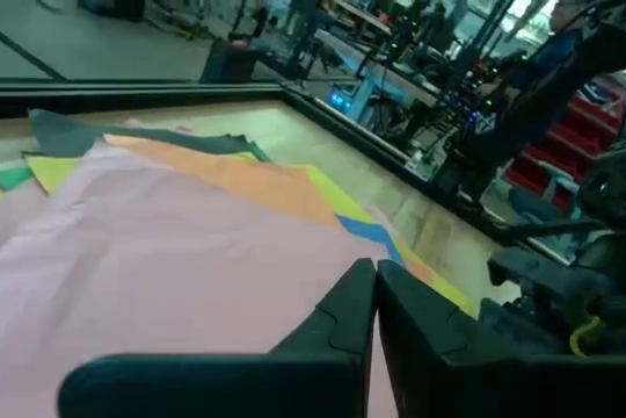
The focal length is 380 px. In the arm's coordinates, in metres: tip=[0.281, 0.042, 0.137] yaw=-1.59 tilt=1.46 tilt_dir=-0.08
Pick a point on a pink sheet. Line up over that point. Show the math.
Pink sheet: pixel (172, 243)
Where the gripper would land: below the picture
Offset right in the picture ~ -0.082 m
Offset up in the picture ~ 0.163 m
Picture right, in the arm's axes = (cos(yaw), sin(yaw)) = (cos(-1.59), sin(-1.59)) = (-0.019, -1.000)
Picture up, in the arm's axes = (-sin(yaw), cos(yaw)) = (1.000, -0.019)
Move = offset right * picture right + offset up * picture up = -0.082 * (-0.019, -1.000) + 0.163 * (1.000, -0.019) = (0.165, 0.079) m
New position = tip + move = (0.281, 0.042) + (0.165, 0.079) = (0.446, 0.121) m
Length of the move = sqrt(0.165**2 + 0.079**2) = 0.183 m
Lined up before the move (within 0.02 m)? 0.183 >= 0.02, so no
